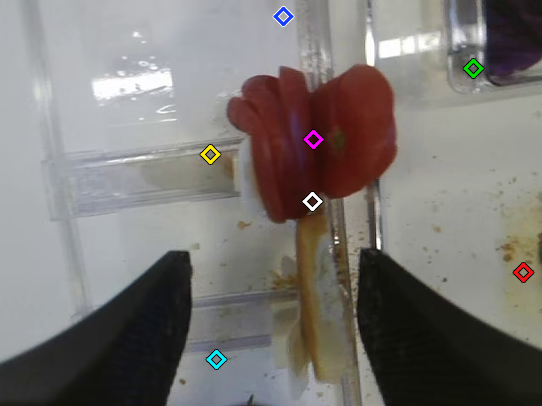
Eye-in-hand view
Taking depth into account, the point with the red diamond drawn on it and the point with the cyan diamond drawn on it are 21 centimeters apart.
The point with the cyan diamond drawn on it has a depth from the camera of 28 centimeters.
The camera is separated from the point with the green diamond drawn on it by 20 centimeters.
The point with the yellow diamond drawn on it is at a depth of 26 centimeters.
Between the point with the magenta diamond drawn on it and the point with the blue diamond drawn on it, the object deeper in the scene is the point with the blue diamond drawn on it.
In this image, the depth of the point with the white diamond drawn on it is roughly 22 centimeters.
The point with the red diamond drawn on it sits 26 centimeters from the camera.
